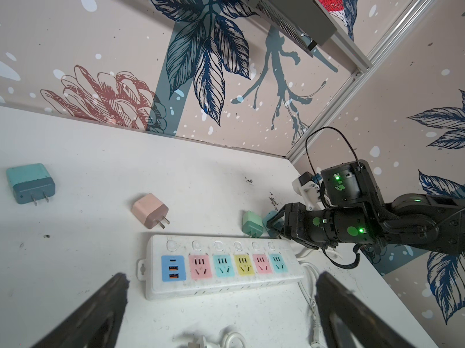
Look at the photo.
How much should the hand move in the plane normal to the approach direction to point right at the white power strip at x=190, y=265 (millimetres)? 43 mm left, 161 mm down
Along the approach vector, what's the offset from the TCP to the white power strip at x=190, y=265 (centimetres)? 14.0 cm
